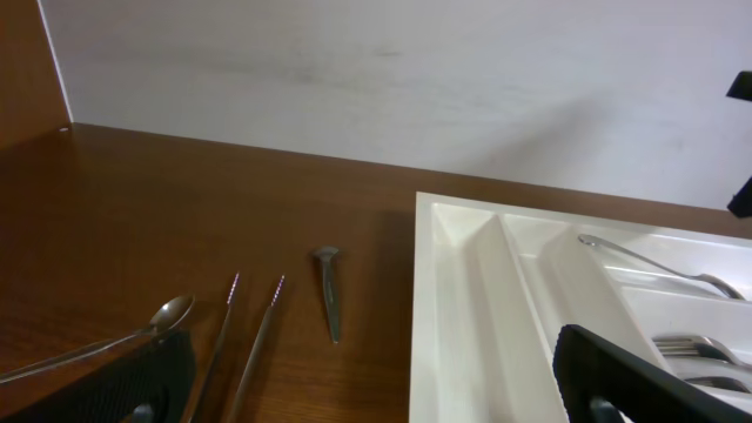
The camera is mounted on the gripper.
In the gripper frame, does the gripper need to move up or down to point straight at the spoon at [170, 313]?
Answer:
down
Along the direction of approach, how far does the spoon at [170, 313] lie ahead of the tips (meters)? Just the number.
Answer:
0.167
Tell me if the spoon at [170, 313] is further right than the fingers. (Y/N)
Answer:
N
